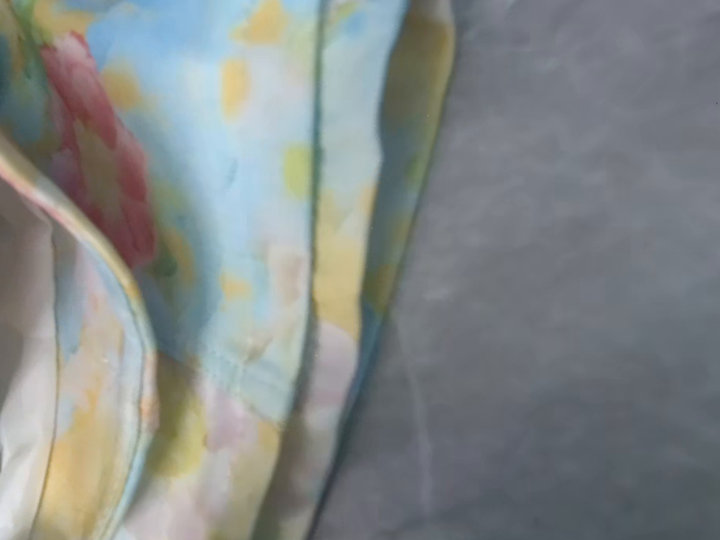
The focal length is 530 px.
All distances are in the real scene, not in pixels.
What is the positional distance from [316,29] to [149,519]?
0.088 meters

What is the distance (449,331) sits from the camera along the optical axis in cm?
9.1

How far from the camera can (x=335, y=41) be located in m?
0.082

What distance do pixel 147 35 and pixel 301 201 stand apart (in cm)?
4.2

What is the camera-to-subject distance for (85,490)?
0.102m

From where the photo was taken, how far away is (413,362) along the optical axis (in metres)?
0.093

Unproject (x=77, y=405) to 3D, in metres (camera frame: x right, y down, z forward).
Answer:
(-0.061, 0.027, 0.104)

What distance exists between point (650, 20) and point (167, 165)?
7.5cm

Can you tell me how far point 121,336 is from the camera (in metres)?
0.096

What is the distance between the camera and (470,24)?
0.307ft

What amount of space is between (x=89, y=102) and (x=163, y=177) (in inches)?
0.89

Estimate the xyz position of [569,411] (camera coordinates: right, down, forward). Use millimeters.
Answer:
(29, 20, 84)

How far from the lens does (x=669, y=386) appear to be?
0.079 metres

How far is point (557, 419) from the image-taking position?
0.084 m

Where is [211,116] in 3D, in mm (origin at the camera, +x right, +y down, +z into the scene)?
(-26, -24, 88)

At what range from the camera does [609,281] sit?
3.26 inches

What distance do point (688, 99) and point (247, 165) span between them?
6.1cm
